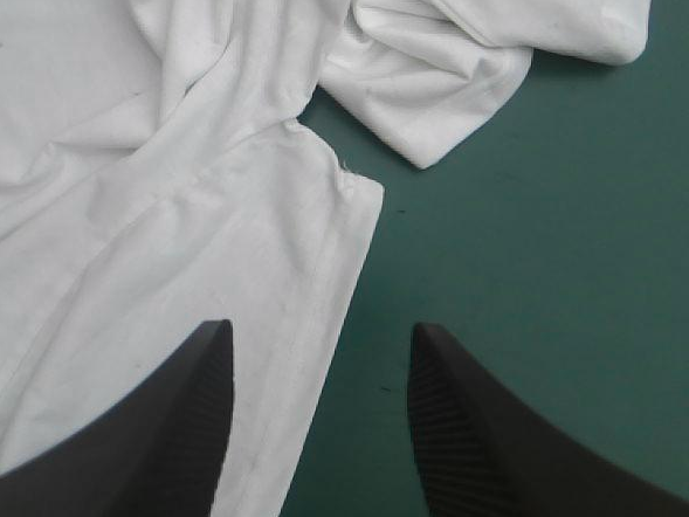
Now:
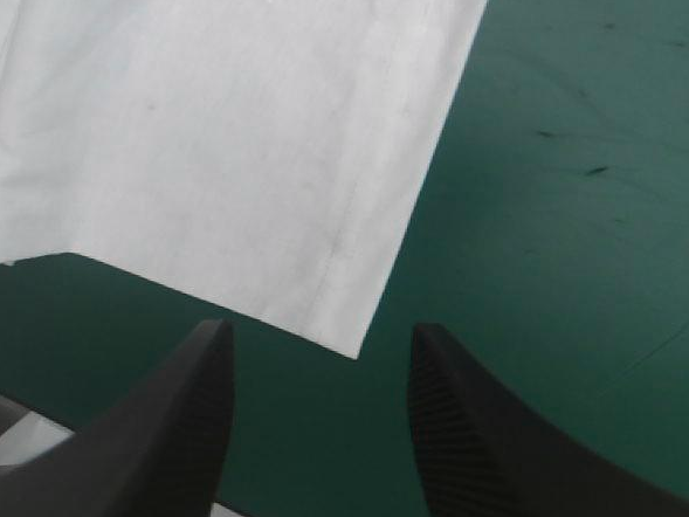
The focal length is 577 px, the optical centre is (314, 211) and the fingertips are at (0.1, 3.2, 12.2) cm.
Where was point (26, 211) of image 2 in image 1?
[43, 437]
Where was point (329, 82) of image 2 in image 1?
[256, 352]
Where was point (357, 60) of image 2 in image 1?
[273, 339]
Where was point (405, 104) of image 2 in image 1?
[301, 368]
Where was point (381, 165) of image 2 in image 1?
[286, 407]
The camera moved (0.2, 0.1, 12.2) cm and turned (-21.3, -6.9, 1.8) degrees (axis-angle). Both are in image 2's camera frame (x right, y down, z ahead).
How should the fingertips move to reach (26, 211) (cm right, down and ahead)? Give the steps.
Match in image 1: (43, 437)
Lens distortion: small
Corrected for the turn = (43, 437) rotated by (21.3, 6.9, -1.8) degrees = (143, 213)
Parallax in x = 143 - 26 = 117 px
Pixels from centre = 143 - 314 = -171 px
Depth = (focal length * move right - pixels from centre * move ahead) / parallax = (577 * 0.2 - (-171) * 12.2) / 117 = (115.4 - (-2086.2)) / 117 = 2201.6 / 117 = 18.8 cm
Right of the camera = (x - centre x) * depth / focal length = (26 - 314) * 18.8 / 577 = -9.4 cm
Down from the camera = (y - centre y) * depth / focal length = (211 - 211) * 18.8 / 577 = 0.0 cm
From the fingertips = (right, down, depth) - fingertips = (-9.4, 0.0, 18.8) - (0.1, 3.2, 12.2) = (-9.5, -3.2, 6.6) cm
Between the fingers? no
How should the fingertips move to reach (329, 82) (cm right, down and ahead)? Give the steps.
Match in image 1: (256, 352)
Lens distortion: small
Corrected for the turn = (256, 352) rotated by (21.3, 6.9, -1.8) degrees = (328, 135)
Parallax in y = 135 - 82 = 53 px
Pixels from centre = 135 - 211 = -76 px
Depth = (focal length * move down - pixels from centre * move ahead) / parallax = (577 * 0.1 - (-76) * 12.2) / 53 = (57.7 - (-927.2)) / 53 = 984.9 / 53 = 18.6 cm
Right of the camera = (x - centre x) * depth / focal length = (329 - 314) * 18.6 / 577 = 0.5 cm
Down from the camera = (y - centre y) * depth / focal length = (82 - 211) * 18.6 / 577 = -4.2 cm
From the fingertips = (right, down, depth) - fingertips = (0.5, -4.2, 18.6) - (0.1, 3.2, 12.2) = (0.4, -7.4, 6.4) cm
Between the fingers? no
